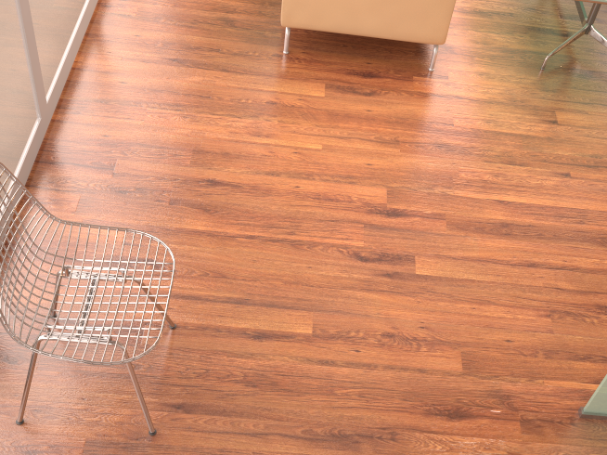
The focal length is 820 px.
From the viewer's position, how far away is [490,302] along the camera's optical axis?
3334mm

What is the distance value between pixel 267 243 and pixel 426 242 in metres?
0.69

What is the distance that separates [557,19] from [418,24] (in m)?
1.18

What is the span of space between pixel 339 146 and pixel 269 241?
2.34 feet

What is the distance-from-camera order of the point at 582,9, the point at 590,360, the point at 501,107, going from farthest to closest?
the point at 582,9 > the point at 501,107 > the point at 590,360

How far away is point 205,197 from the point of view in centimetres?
359

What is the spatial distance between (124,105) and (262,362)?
1.58 metres

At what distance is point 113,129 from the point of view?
3.84 meters

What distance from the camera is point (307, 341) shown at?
10.2 ft

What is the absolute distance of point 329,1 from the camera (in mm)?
4125

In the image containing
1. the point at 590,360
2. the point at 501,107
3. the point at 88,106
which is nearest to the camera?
the point at 590,360

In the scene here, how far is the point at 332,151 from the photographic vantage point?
3.88m

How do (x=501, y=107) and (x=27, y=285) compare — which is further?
(x=501, y=107)

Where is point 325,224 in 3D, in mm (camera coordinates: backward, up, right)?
(-3550, 13, 95)

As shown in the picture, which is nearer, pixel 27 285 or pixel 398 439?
pixel 398 439

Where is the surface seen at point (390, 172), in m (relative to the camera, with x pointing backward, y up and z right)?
(-3.82, 0.26, 0.41)

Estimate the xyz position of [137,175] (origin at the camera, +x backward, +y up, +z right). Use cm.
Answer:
(-364, 22, -73)

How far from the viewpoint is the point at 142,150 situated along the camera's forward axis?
376 cm

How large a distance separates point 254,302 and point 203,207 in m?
0.55

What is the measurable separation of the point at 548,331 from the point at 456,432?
0.64m

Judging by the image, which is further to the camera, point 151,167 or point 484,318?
point 151,167

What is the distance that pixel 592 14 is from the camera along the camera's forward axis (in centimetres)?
453

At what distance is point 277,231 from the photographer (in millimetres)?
3494
